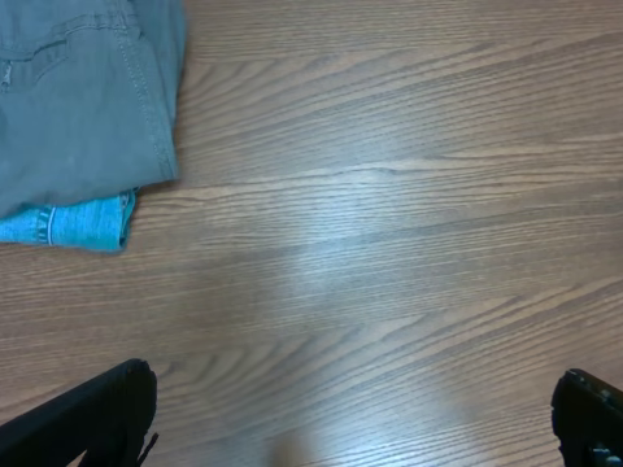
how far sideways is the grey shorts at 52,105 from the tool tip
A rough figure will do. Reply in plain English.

Probably 23 centimetres left.

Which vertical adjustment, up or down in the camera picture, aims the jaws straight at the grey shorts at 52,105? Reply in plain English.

Camera frame says up.

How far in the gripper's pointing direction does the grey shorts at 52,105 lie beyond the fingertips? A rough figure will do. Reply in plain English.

25 centimetres ahead.

